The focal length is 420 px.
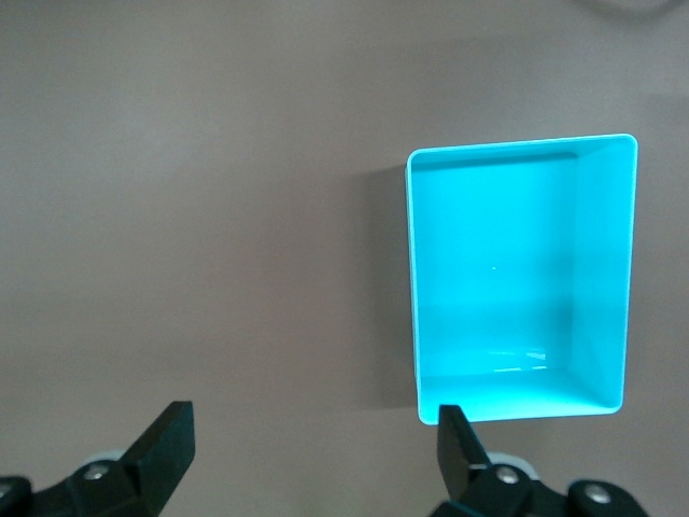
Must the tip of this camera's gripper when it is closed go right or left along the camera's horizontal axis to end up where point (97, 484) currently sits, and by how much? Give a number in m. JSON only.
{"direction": "left", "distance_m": 0.050}

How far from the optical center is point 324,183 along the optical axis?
0.54 metres

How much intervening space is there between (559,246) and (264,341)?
1.388ft

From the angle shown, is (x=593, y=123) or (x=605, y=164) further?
(x=593, y=123)

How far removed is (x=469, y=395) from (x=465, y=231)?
21.9 cm

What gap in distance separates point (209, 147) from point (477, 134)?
34.4cm

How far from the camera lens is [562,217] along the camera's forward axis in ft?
1.79

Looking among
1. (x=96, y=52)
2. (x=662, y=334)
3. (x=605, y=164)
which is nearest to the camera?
(x=605, y=164)

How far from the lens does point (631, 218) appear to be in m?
0.45

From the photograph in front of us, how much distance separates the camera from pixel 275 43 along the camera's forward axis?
511 millimetres

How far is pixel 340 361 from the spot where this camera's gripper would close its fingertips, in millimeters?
434

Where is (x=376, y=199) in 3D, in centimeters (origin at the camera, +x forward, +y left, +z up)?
(54.6, -3.8, 7.9)

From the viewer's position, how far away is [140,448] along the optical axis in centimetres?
11.7

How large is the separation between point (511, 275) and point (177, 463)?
51.3 cm

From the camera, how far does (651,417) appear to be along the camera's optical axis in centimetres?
59.6

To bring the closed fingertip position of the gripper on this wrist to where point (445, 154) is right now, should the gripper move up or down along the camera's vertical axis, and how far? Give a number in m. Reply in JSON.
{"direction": "up", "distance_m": 0.178}

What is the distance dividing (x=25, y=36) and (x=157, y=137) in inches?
7.76

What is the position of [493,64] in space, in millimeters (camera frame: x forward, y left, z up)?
(511, -181, 243)

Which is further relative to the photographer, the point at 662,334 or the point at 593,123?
the point at 662,334

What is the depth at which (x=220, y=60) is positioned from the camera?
51.6 cm

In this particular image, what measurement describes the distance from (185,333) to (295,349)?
0.16m

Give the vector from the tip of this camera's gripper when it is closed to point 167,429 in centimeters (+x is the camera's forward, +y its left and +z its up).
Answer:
(-3.5, 4.5, 0.7)

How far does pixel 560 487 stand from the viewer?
619 millimetres

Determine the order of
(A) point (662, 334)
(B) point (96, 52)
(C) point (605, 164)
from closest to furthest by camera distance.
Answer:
(C) point (605, 164) < (B) point (96, 52) < (A) point (662, 334)

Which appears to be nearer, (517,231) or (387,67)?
(387,67)

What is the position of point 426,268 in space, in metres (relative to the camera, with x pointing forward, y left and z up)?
(0.563, -0.108, -0.011)

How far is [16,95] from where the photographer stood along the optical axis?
20.79 inches
